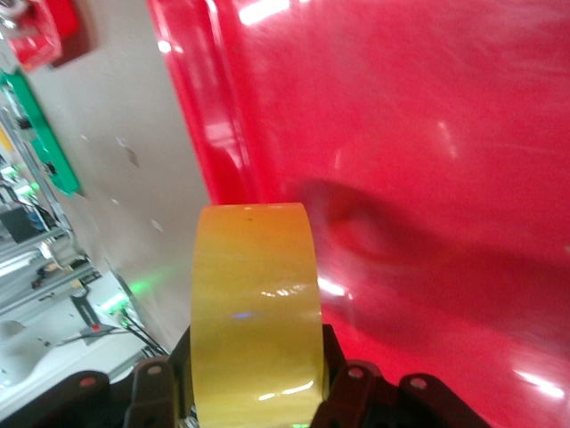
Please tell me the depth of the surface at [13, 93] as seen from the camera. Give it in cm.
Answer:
79.5
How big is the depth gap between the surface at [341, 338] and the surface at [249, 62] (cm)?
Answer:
5.9
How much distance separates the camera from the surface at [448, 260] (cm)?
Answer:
16.2
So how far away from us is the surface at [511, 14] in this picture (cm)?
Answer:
10.5
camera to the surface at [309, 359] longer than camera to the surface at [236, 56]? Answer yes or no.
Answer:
no
